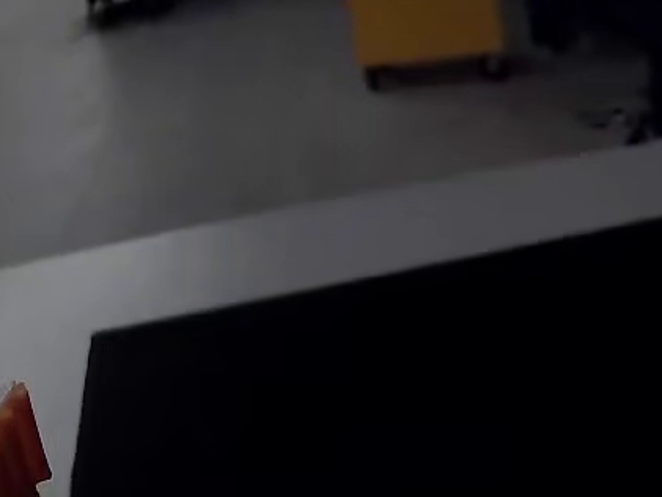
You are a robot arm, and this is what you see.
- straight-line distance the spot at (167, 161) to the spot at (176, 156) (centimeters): 5.4
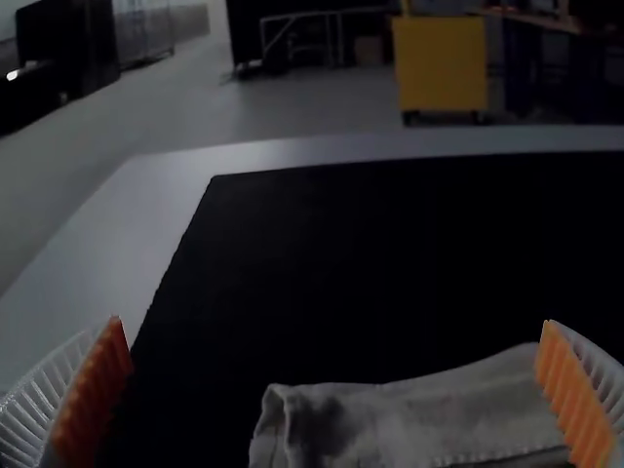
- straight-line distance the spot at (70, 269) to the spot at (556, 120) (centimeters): 377.4
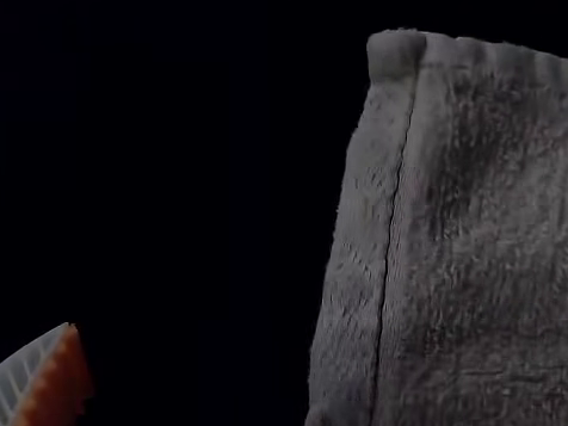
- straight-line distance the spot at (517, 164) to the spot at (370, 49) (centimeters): 4.6
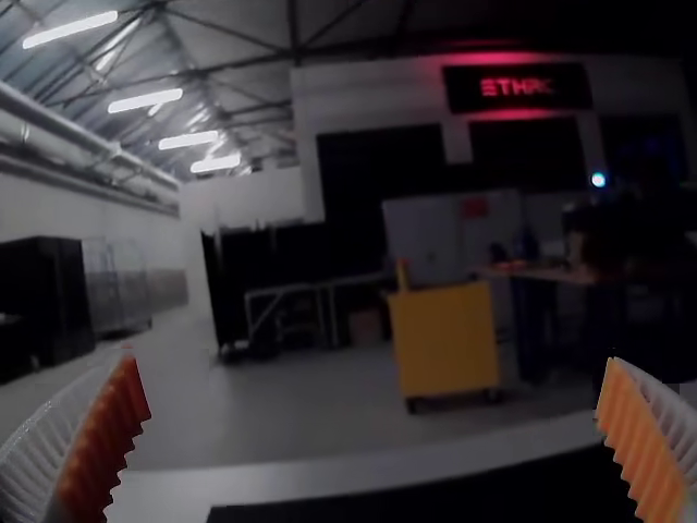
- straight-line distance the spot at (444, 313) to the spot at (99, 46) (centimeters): 398.0
